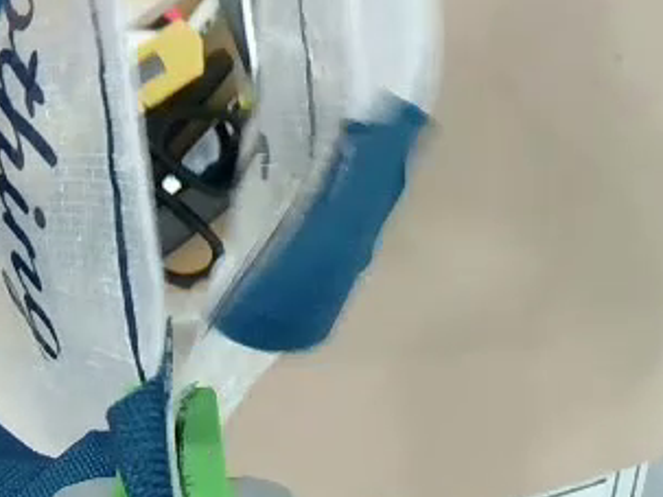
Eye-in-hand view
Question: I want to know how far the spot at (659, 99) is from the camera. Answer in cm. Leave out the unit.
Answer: 51.0

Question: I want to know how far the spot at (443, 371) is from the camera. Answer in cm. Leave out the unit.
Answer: 48.6

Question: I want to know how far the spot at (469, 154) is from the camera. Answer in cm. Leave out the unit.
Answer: 45.6

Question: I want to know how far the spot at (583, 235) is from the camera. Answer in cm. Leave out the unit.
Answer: 50.6

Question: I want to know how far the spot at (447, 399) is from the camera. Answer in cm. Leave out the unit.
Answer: 49.4

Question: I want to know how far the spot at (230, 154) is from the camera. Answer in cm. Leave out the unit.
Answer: 39.0

